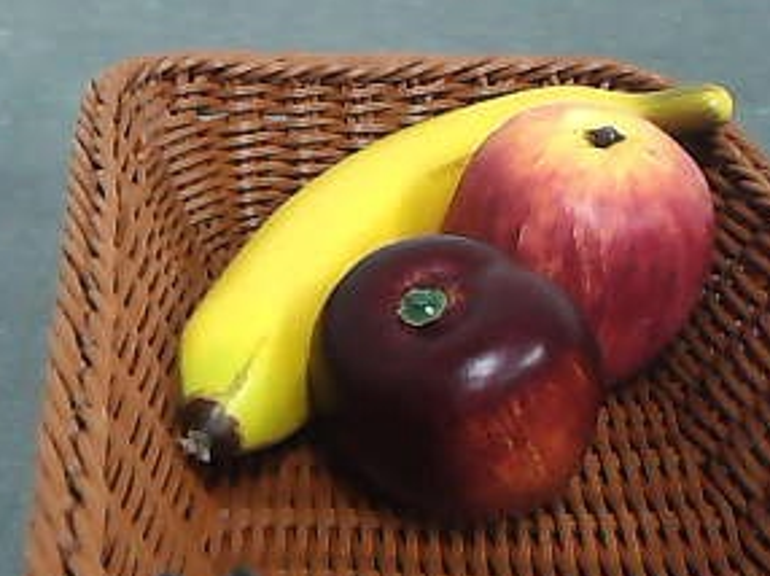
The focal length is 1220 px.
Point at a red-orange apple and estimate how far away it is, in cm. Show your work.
Pixel: (590, 222)
Edges: (499, 130), (693, 308)
Apparent size = √((693 − 499)² + (308 − 130)²) = 263 px
Real size ≈ 6.9 cm
Depth = focal length × real size / apparent size = 1220 × 6.9 / 263 = 32.0 cm
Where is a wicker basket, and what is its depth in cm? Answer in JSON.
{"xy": [135, 480], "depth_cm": 24.4}
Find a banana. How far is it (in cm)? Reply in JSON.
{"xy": [308, 265], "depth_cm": 30.9}
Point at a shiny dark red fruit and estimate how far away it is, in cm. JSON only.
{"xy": [456, 375], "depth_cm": 25.3}
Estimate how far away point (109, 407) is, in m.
0.25
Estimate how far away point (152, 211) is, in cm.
35.2
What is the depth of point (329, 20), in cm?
62.7
